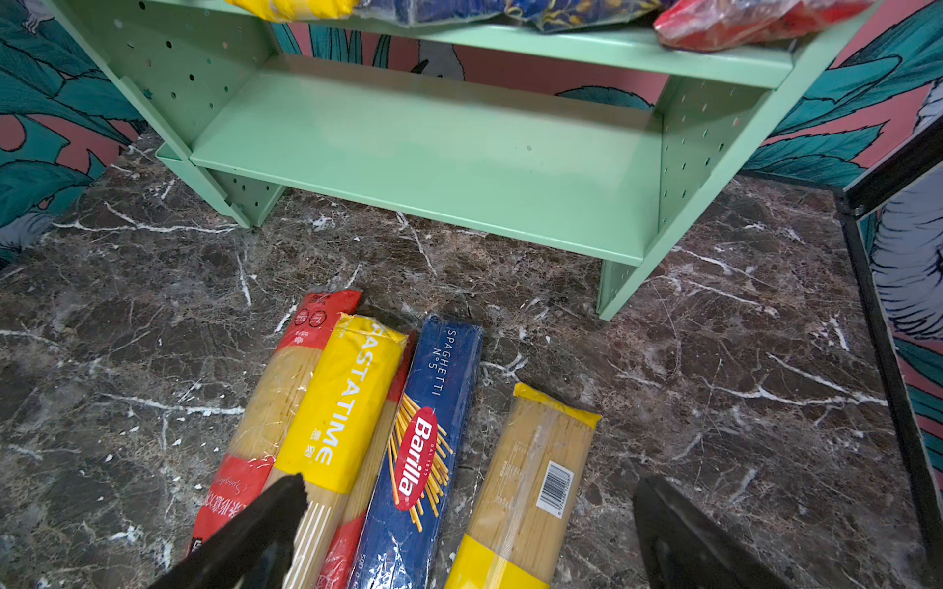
> Is the blue Barilla pack at (414,483) in the direction the gripper goes when it moves left in the camera image?
yes
> Would pushing the blue Barilla pack at (414,483) away from the red pack at (702,25) send it rightward in this image?
no
> In OpenGL-style texture coordinates with v = 0 at the bottom of the image, which has the smaller v, the blue Barilla pack at (414,483) or the red pack at (702,25)?
the blue Barilla pack
> Is the right half of the image free of the yellow PASTATIME bag at (322,452)?
yes
> If a crop mistakenly cut the red pack at (702,25) out of the photo, which half was removed, right or left?
right
